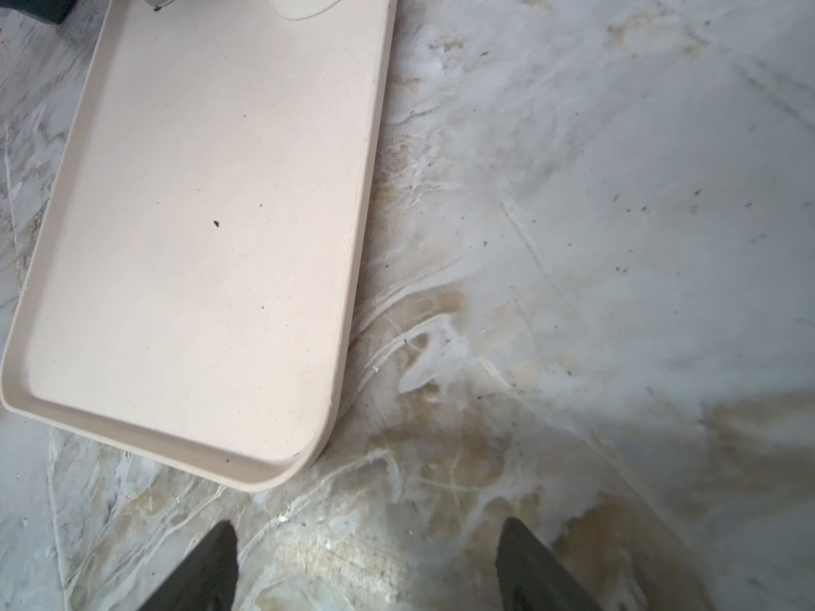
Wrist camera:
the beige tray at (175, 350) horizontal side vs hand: left
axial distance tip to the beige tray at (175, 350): 4.1 in
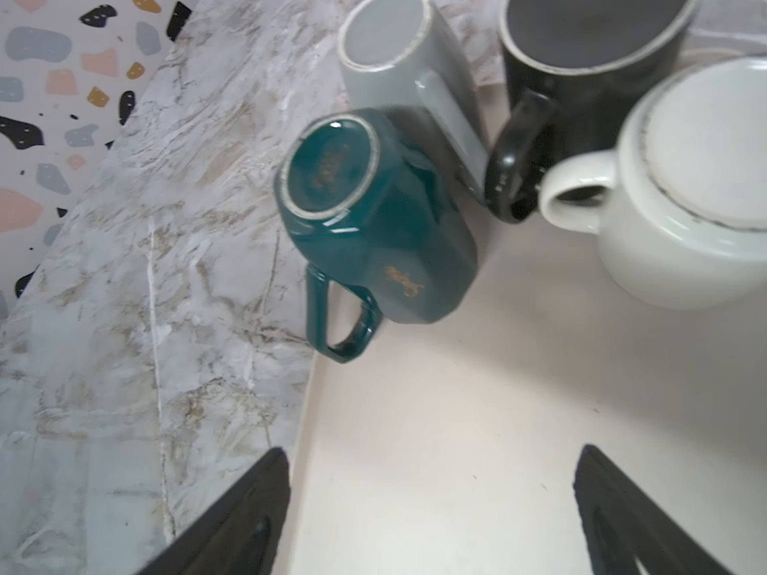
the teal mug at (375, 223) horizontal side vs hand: left
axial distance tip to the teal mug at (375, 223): 2.6 in
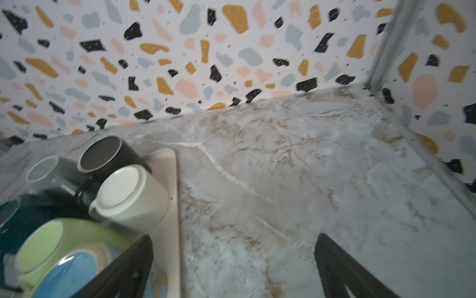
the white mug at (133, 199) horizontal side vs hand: left
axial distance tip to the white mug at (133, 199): 4.9 in
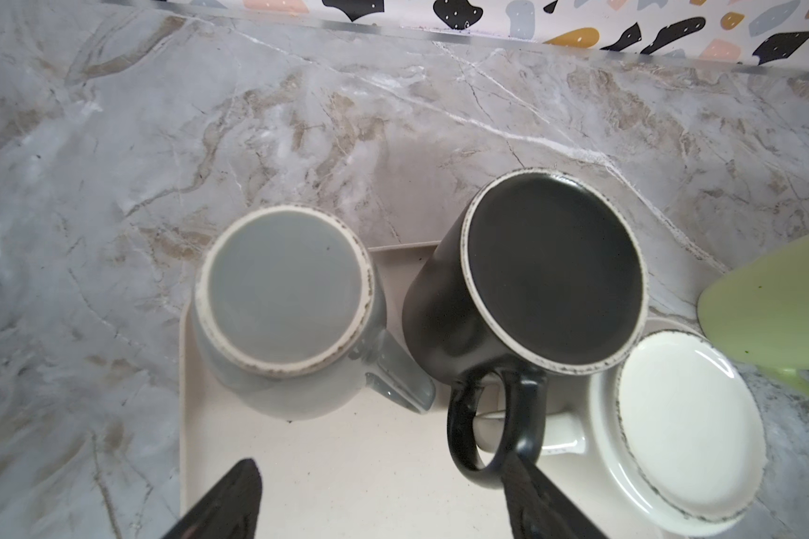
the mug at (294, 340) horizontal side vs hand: left
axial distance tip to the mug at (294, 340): 0.7 in
